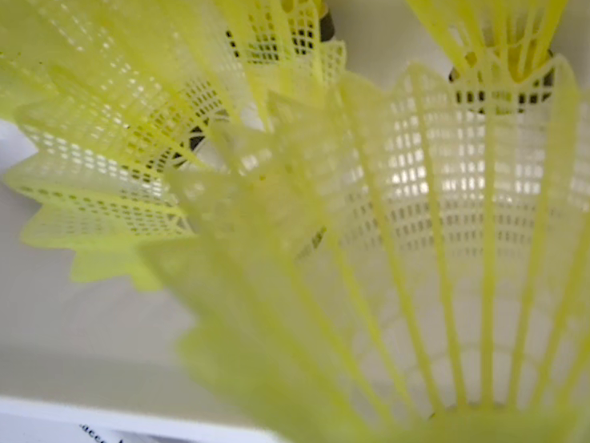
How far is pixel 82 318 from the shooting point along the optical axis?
0.633ft

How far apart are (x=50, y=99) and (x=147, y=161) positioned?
2.5 centimetres

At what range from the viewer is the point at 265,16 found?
141mm

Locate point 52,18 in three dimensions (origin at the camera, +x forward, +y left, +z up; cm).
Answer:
(15.3, 5.6, 4.7)

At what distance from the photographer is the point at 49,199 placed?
0.561 feet

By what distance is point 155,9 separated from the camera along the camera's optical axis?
15.3 centimetres

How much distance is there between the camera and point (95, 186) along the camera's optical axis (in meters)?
0.166

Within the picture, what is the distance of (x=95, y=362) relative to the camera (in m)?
0.180

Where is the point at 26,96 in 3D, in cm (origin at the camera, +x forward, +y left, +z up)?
(16.0, 6.3, 3.0)

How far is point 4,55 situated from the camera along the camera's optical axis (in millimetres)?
158

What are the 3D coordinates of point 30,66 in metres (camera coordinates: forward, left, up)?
(0.158, 0.062, 0.037)

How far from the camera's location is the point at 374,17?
0.478ft

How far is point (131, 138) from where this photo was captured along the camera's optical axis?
159 mm
